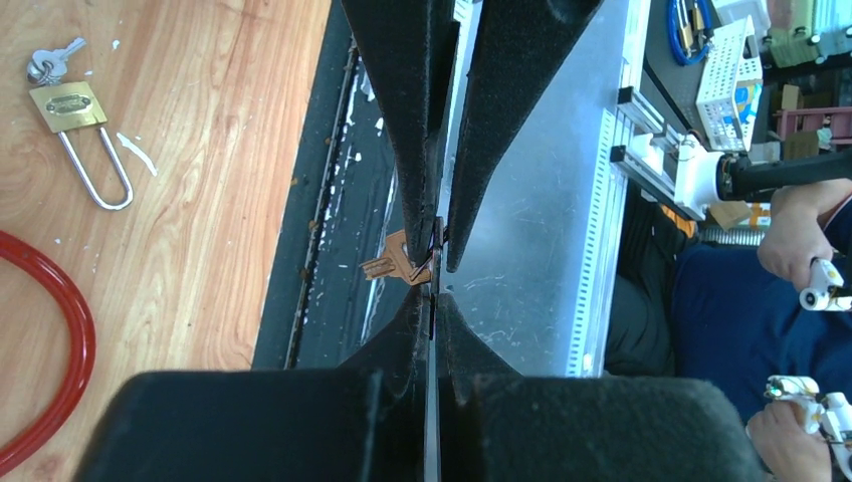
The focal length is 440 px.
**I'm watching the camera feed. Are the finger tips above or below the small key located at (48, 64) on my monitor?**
below

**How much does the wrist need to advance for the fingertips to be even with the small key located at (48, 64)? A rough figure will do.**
0.16 m

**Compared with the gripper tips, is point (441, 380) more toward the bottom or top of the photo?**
bottom

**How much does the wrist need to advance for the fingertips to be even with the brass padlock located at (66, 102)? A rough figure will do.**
0.15 m

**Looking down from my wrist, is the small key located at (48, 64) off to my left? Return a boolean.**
true

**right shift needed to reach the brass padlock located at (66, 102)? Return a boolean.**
false

